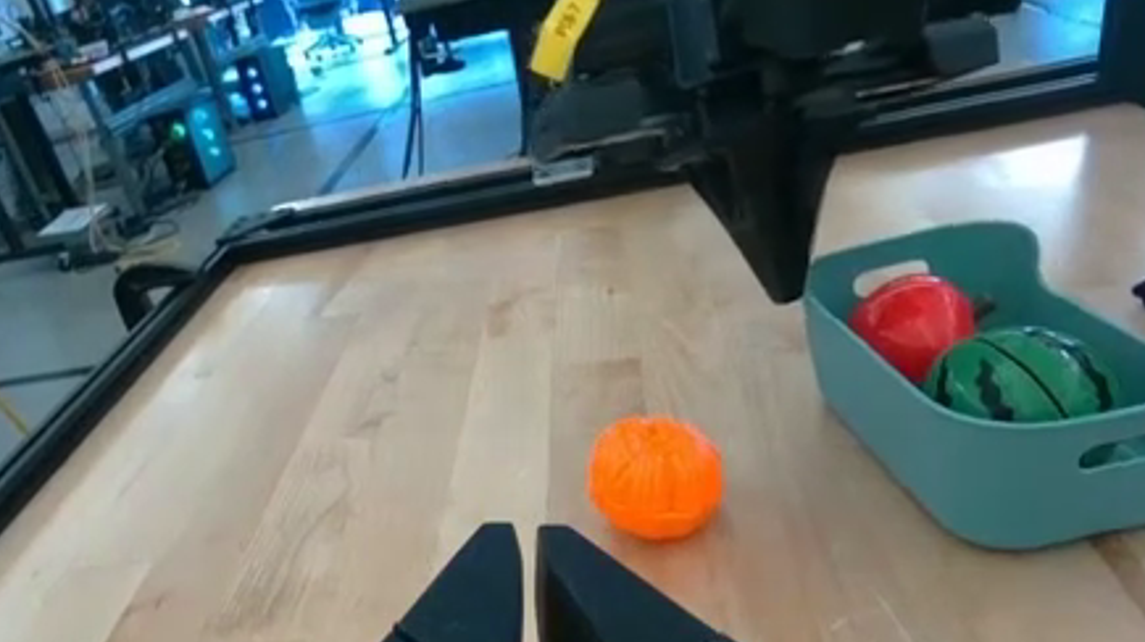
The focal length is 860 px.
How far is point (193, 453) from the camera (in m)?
0.499
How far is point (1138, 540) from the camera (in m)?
0.285
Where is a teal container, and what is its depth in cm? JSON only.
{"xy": [1022, 482], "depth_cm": 26.4}
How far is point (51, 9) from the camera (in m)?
3.630
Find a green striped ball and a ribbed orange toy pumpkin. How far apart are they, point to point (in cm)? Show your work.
Green striped ball: pixel (1017, 374), depth ≈ 28.6 cm
Ribbed orange toy pumpkin: pixel (654, 464), depth ≈ 32.4 cm
Difference in the image plane ≈ 11.9 cm
Depth difference = 32.4 − 28.6 = 3.8 cm
Distance = √(difference in the image plane² + depth difference²) = √(11.9² + 3.8²) = 12.5 cm
